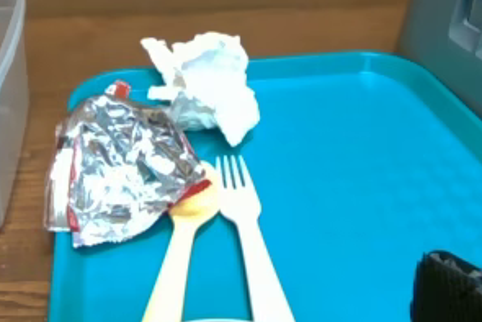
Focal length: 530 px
Q1. The crinkled silver-and-red foil wrapper: how wide? [cm]
A1. From the image, the width of the crinkled silver-and-red foil wrapper is estimated at 9.7 centimetres.

Q2. which is nearer, the white napkin or the crinkled silver-and-red foil wrapper
A2. Comparing how far the white napkin and the crinkled silver-and-red foil wrapper are from the camera, the nearer is the crinkled silver-and-red foil wrapper.

